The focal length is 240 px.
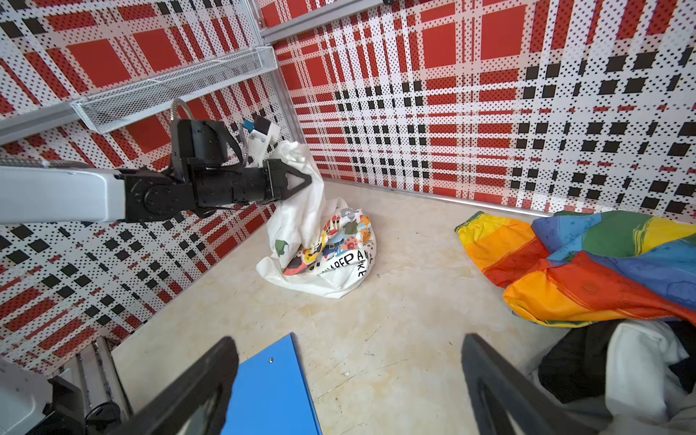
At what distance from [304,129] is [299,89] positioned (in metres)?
0.136

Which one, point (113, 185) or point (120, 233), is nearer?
point (113, 185)

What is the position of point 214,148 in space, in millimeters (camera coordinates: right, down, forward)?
(-207, -91, 367)

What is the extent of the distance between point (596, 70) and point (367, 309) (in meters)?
0.546

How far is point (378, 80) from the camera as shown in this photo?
626mm

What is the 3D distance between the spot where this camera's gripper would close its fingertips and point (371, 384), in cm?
33.5

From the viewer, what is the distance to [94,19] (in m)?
0.487

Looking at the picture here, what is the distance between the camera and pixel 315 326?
462 millimetres

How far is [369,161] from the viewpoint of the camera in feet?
2.657

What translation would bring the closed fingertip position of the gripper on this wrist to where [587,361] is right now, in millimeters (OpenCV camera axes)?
(260, 103, 174)

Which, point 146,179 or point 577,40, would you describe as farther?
point 577,40

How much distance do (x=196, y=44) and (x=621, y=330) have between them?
940mm

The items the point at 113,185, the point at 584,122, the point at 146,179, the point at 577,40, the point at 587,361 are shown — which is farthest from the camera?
the point at 584,122

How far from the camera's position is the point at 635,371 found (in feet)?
0.807

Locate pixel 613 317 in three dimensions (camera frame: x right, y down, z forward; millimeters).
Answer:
(263, 99, 246)

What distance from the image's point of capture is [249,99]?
0.762 metres

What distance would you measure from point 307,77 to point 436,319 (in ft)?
2.328

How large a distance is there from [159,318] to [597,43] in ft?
3.265

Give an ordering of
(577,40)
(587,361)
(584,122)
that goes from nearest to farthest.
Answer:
(587,361), (577,40), (584,122)

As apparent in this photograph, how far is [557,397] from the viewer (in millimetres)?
298

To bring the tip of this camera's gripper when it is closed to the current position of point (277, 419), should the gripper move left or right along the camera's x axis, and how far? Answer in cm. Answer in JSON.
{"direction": "left", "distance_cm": 10.9}

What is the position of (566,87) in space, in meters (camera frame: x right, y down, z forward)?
(0.382, -0.209, 0.435)

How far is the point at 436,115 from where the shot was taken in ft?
1.962

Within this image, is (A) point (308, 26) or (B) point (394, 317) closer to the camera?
(B) point (394, 317)

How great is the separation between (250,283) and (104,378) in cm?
30.9

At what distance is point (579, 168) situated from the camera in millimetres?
495

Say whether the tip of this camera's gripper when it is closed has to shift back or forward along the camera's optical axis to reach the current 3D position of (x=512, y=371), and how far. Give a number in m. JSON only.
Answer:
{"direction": "back", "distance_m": 0.021}
